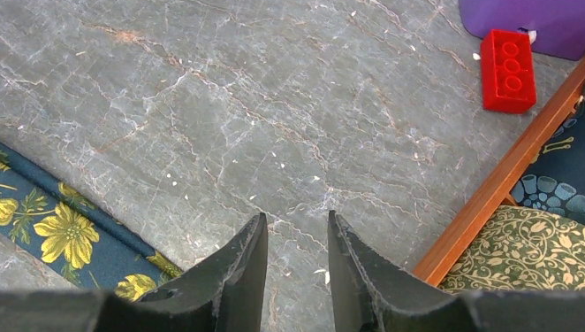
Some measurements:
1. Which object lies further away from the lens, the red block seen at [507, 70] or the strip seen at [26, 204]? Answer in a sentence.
It's the red block.
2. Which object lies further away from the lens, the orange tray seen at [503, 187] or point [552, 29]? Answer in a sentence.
It's point [552, 29].
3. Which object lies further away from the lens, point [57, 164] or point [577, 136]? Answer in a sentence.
It's point [57, 164].
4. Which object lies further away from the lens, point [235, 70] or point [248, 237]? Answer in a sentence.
It's point [235, 70].
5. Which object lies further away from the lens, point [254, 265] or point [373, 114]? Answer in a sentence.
It's point [373, 114].
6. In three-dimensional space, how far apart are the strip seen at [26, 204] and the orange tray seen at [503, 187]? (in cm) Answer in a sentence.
I get 29.8 centimetres.
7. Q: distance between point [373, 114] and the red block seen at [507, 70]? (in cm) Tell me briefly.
About 10.8 centimetres.
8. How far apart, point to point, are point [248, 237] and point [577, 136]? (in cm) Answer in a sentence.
It comes to 20.2 centimetres.
